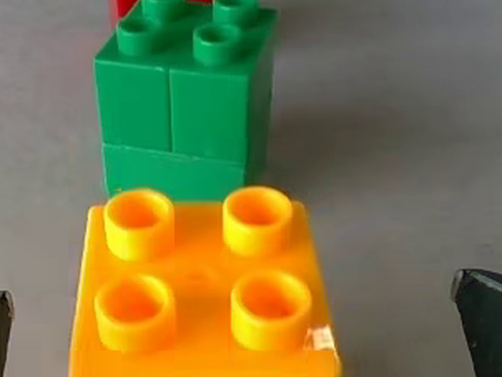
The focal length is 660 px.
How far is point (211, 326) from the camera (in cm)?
8.3
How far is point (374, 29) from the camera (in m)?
0.211
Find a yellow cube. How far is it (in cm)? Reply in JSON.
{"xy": [205, 362], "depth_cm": 8.0}
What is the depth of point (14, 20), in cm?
22.3
